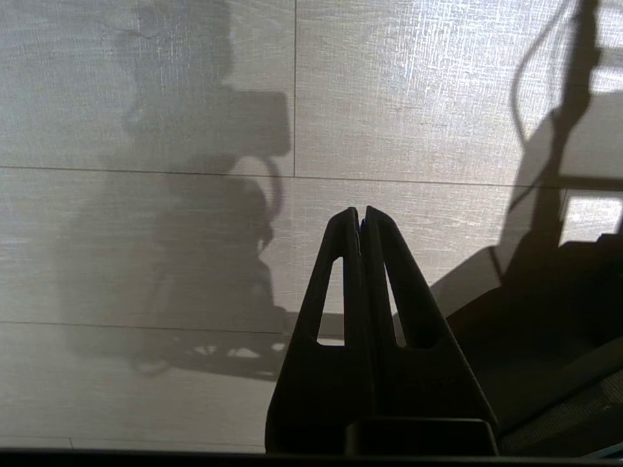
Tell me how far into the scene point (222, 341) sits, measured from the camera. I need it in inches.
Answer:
20.5
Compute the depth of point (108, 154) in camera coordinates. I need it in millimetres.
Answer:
430
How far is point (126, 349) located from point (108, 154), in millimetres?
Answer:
250
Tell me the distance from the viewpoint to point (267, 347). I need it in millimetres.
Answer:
521
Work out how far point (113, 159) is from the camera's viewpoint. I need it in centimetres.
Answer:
43.3
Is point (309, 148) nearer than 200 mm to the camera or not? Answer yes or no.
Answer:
No
